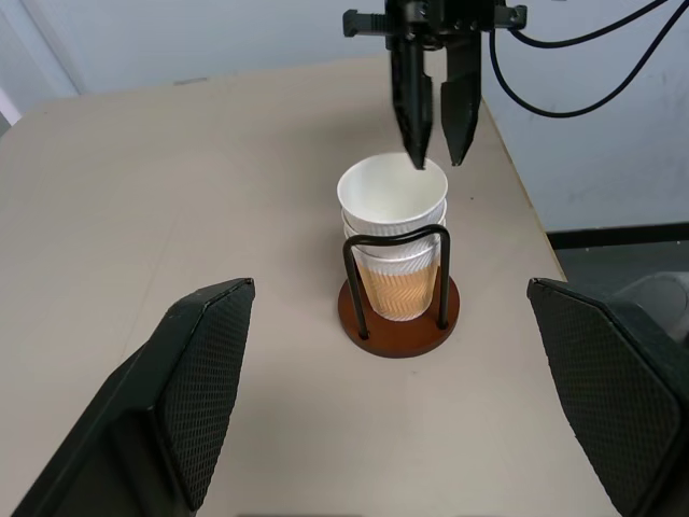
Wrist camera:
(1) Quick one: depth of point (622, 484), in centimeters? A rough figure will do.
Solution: The camera is 7cm from point (622, 484).
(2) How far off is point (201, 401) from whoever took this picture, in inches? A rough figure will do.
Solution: The depth is 3in.
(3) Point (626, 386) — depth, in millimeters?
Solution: That's 67mm.
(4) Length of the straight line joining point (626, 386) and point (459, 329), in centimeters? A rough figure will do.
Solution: About 29cm.
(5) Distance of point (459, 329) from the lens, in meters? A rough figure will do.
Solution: The camera is 0.35m from point (459, 329).
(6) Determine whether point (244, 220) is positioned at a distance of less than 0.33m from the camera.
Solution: no
